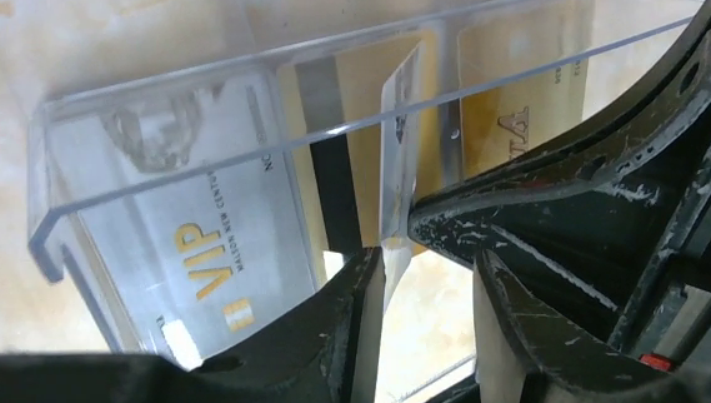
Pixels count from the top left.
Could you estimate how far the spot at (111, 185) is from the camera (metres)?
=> ~0.145 metres.
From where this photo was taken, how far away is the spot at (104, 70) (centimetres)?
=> ~14.5 centimetres.
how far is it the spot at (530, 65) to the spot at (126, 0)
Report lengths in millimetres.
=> ~133 millimetres.
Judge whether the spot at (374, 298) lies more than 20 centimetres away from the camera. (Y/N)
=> N.
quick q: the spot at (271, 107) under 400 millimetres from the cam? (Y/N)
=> Y.
